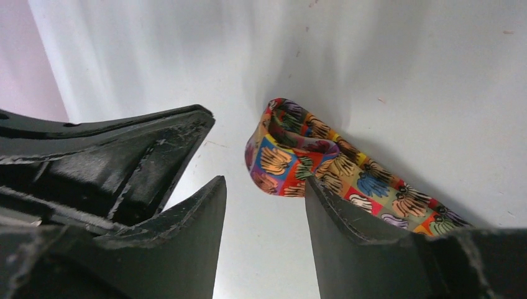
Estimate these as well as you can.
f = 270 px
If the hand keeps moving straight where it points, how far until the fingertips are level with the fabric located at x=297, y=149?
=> 1.4 centimeters
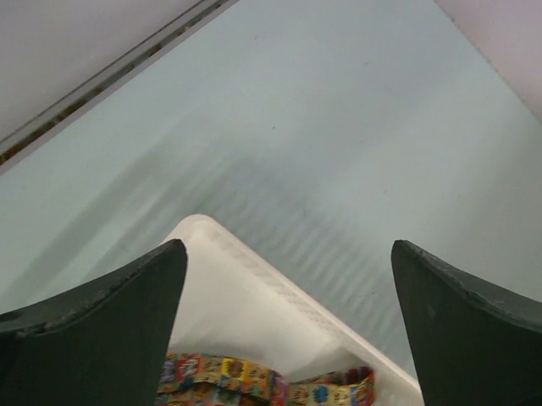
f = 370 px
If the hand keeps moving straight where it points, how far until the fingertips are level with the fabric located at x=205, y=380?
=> 0.5 centimeters
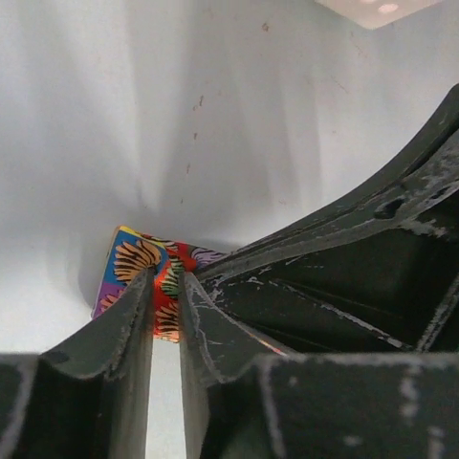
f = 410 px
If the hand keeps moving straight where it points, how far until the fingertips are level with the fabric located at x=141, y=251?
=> 1.5 centimeters
